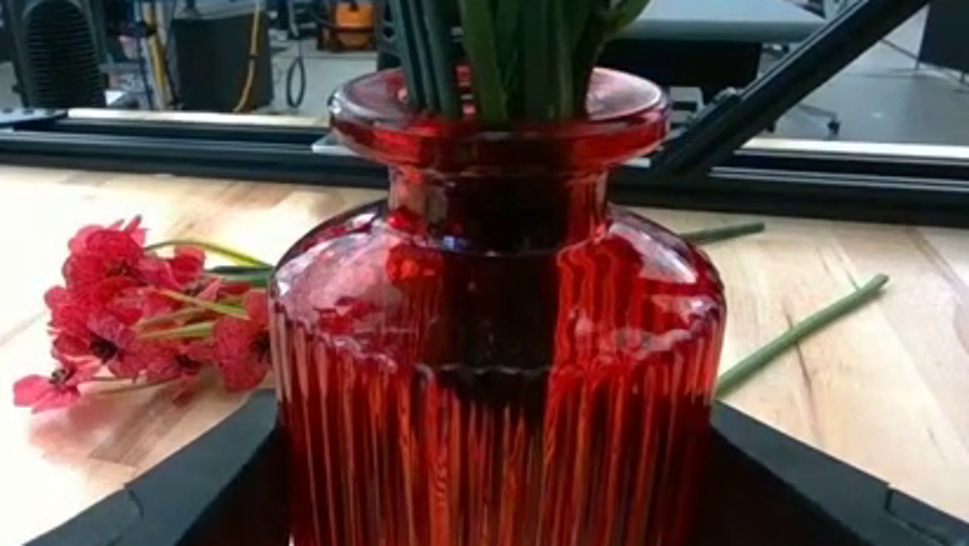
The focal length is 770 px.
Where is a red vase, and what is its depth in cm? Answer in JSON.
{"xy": [497, 321], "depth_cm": 7.5}
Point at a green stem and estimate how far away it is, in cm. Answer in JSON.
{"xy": [859, 297], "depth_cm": 32.4}
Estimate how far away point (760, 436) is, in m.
0.088
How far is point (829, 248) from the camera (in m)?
0.378
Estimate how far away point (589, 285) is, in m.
0.078
